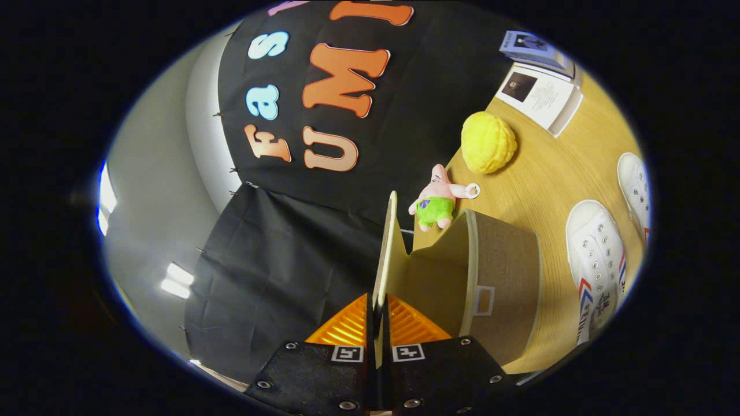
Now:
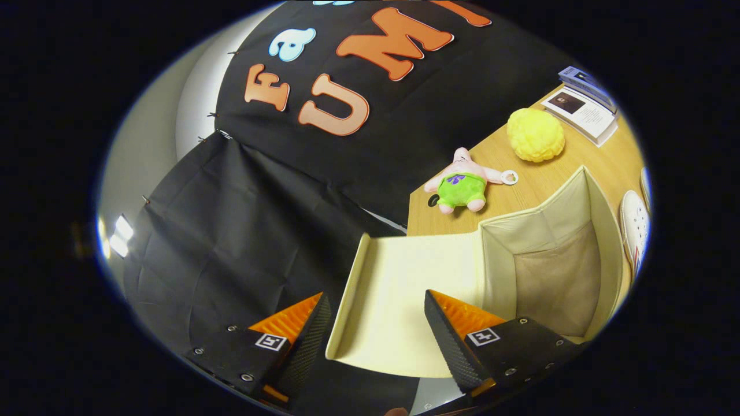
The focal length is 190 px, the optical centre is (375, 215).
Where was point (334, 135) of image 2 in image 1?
[339, 172]
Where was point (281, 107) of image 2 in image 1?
[287, 159]
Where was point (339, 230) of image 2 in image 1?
[367, 248]
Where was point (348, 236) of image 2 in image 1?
[376, 251]
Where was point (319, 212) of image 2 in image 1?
[346, 236]
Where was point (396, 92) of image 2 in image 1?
[370, 124]
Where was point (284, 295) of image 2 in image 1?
[327, 306]
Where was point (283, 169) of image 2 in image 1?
[309, 205]
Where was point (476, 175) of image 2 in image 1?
[439, 197]
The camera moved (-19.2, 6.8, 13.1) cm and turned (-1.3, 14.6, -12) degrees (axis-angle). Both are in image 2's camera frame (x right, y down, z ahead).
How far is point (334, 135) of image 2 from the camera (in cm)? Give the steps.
Match in image 1: (339, 172)
Lens distortion: too large to triangulate
Estimated depth ≈ 77.4 cm
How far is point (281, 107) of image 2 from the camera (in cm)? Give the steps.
Match in image 1: (287, 159)
Lens distortion: too large to triangulate
Estimated depth ≈ 67.2 cm
